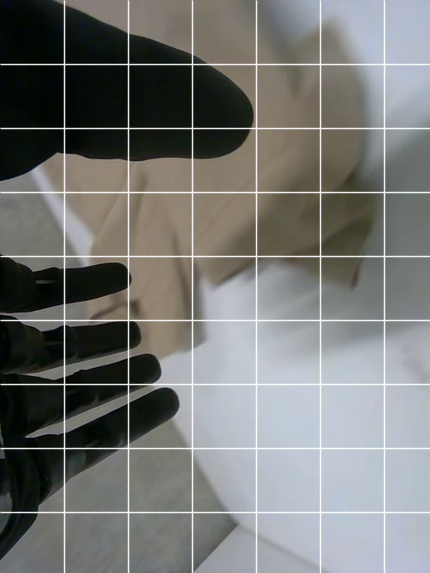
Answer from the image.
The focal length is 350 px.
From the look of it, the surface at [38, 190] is 742 millimeters from the camera.
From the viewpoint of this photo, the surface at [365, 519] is 371 millimeters away.
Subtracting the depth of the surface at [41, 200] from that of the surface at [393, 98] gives -530 millimeters.
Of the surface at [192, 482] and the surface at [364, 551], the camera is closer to the surface at [364, 551].
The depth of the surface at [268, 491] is 507 millimeters.
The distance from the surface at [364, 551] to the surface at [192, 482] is 362 millimeters.
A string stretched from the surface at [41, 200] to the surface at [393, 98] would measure 717 millimeters.
